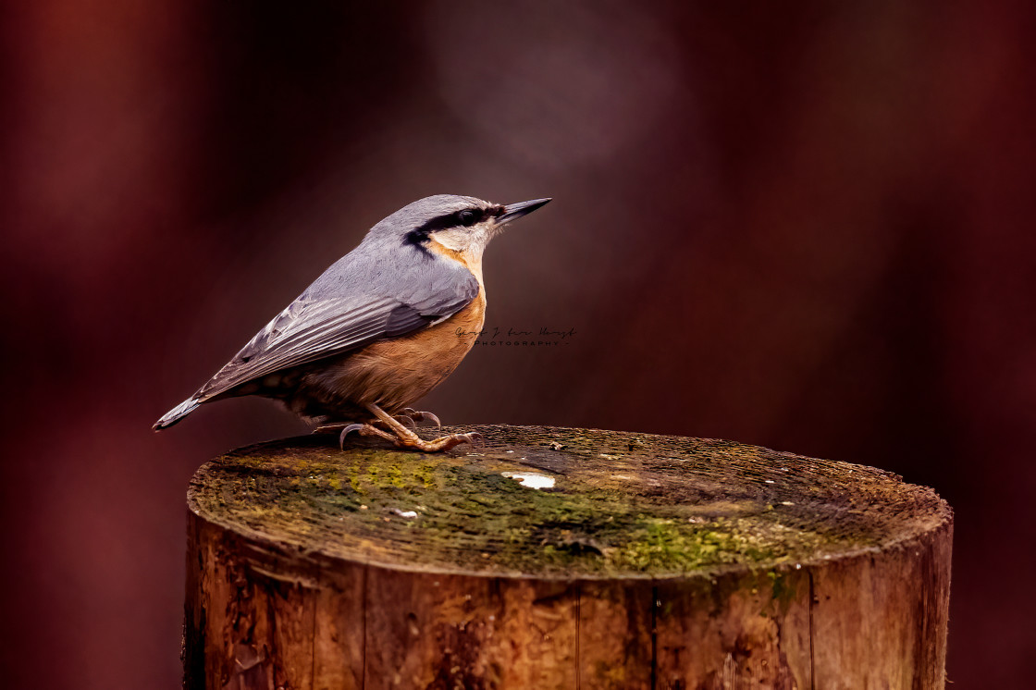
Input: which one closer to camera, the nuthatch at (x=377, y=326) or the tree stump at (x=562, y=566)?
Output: That would be the tree stump.
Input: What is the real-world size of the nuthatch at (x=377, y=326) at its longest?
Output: Probably 15.1 centimeters.
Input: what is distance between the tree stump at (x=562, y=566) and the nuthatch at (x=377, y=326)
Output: Around 14.5 centimeters, point to point.
